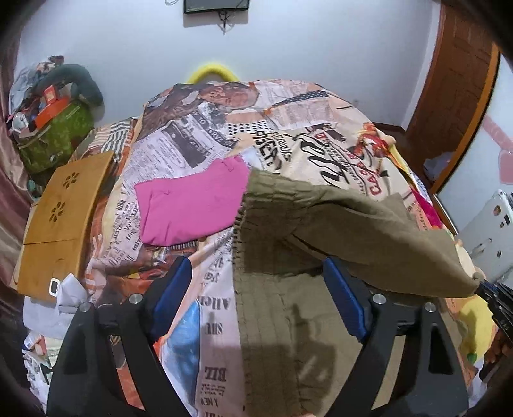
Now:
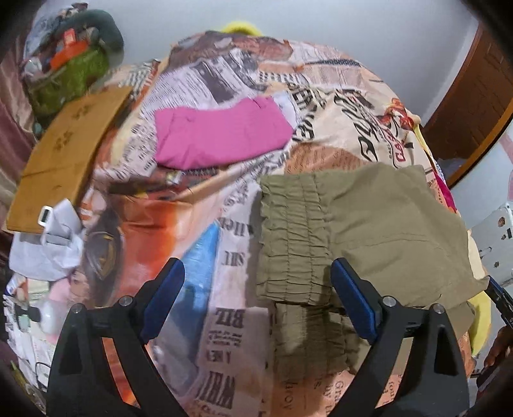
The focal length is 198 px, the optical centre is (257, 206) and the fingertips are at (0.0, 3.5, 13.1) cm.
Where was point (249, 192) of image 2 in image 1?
[224, 265]
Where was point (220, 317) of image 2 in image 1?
[208, 374]
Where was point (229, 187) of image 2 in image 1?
[208, 260]
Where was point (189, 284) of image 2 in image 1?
[181, 351]
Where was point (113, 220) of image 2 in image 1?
[115, 296]
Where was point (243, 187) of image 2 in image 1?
[219, 260]
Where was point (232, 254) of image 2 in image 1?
[212, 325]
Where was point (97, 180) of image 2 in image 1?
[94, 267]
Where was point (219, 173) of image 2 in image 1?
[198, 246]
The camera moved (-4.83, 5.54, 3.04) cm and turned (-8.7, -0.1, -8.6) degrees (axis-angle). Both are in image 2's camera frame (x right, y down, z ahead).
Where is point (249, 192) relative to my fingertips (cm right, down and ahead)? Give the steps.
Same point in image 1: (224, 265)
Lens distortion: too large to triangulate
Depth by eye ≈ 23.4 cm
Right of the camera = (x - centre x) × depth / focal length = (249 - 257) × 23.4 / 198 = -0.9 cm
Down from the camera = (y - centre y) × depth / focal length = (192 - 206) × 23.4 / 198 = -1.7 cm
Offset = (right, down, depth) - fingertips = (-0.9, -1.7, 23.4) - (0.0, 3.5, 13.1) = (-0.9, -5.2, 10.3) cm
Between the fingers? no
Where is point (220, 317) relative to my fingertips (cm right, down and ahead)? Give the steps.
Same point in image 1: (208, 374)
Lens distortion: too large to triangulate
Depth by eye ≈ 15.5 cm
Right of the camera ≈ -3.3 cm
Down from the camera ≈ 9.9 cm
Offset = (right, down, depth) - fingertips = (-3.3, 9.9, 15.5) - (0.0, 3.5, 13.1) = (-3.3, 6.4, 2.4) cm
Between the fingers? no
